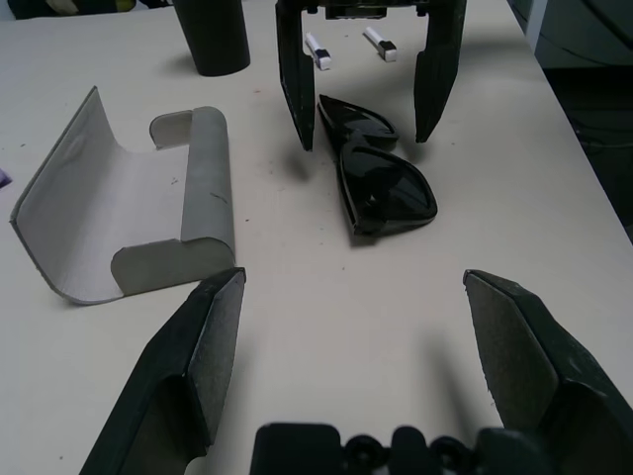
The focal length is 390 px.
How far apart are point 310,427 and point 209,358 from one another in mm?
38

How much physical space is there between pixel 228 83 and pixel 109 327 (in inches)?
11.66

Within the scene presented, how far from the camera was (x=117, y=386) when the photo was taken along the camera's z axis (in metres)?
0.15

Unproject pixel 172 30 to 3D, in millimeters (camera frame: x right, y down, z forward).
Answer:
(-225, -329, 596)

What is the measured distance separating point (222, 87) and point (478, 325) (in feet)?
1.18

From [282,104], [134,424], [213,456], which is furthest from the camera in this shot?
[282,104]

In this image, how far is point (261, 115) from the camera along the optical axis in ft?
1.07

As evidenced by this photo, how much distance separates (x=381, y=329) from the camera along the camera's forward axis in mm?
158

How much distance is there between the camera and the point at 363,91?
340 mm

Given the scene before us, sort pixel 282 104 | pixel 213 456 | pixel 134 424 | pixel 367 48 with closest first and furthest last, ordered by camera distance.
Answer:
pixel 134 424
pixel 213 456
pixel 282 104
pixel 367 48

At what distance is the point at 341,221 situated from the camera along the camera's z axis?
0.21 meters

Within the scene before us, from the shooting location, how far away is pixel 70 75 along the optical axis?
47.7cm

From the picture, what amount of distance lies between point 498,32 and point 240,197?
35.7 centimetres

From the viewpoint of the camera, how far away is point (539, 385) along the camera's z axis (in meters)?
0.08

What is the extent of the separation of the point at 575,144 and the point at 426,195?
0.11 metres

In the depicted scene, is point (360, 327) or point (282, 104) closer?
point (360, 327)

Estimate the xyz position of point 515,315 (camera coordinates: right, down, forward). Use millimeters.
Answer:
(46, 17, 90)

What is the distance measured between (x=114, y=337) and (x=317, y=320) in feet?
0.30

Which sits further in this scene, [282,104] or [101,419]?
[282,104]

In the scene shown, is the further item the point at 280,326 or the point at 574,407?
the point at 280,326

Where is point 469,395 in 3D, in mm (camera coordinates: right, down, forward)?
(53, 53, 134)

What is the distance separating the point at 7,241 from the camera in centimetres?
23.3

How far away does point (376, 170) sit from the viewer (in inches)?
8.60
